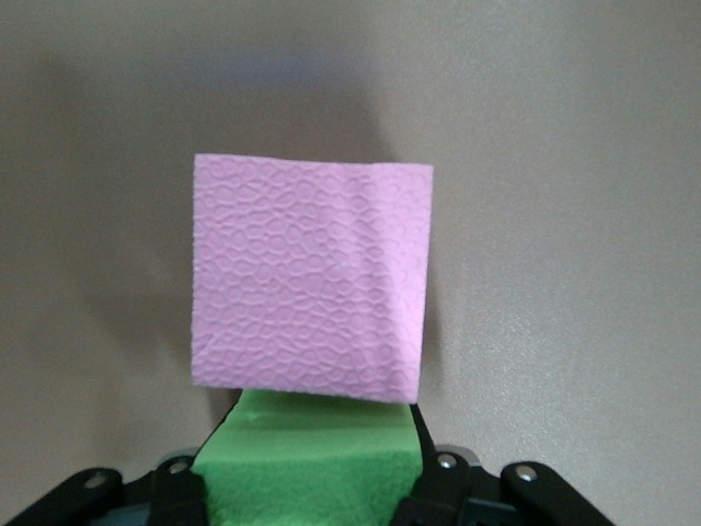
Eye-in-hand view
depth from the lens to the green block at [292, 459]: 109 millimetres
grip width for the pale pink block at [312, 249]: 59 millimetres
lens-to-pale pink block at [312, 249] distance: 105 millimetres
